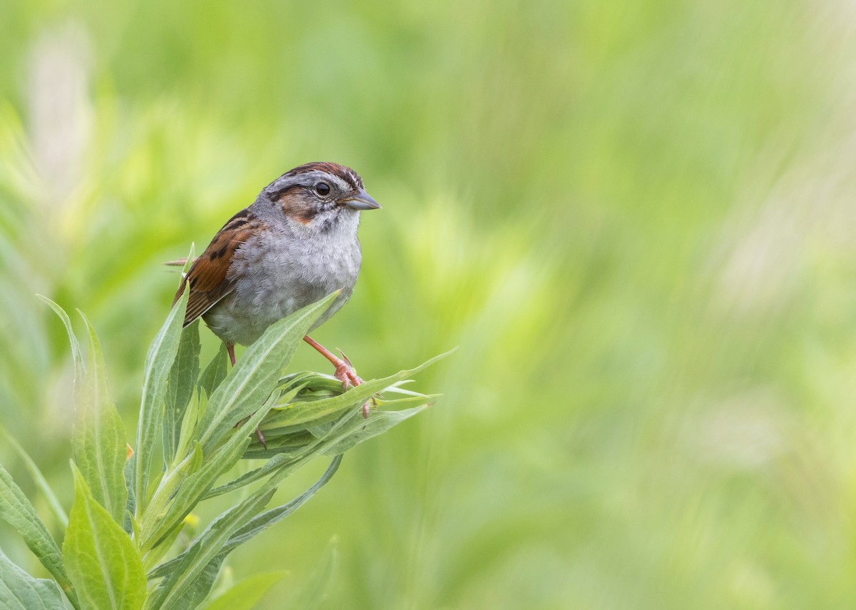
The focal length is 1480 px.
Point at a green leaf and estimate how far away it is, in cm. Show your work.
Pixel: (155, 395)
Endpoints: (135, 515), (185, 290)
Span in pixels = √((185 - 135)² + (515 - 290)²) = 230 px
True span ≈ 7.0 cm
Depth = focal length · true span / span in pixels = 1480 · 7.0 / 230 = 45.0 cm
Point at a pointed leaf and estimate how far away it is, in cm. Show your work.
Pixel: (100, 436)
Endpoints: (81, 312), (114, 520)
Span in pixels = √((114 - 81)² + (520 - 312)²) = 211 px
True span ≈ 6.3 cm
Depth = focal length · true span / span in pixels = 1480 · 6.3 / 211 = 44.2 cm
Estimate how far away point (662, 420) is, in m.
0.622
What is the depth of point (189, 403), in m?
0.477
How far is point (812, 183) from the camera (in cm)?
60.1
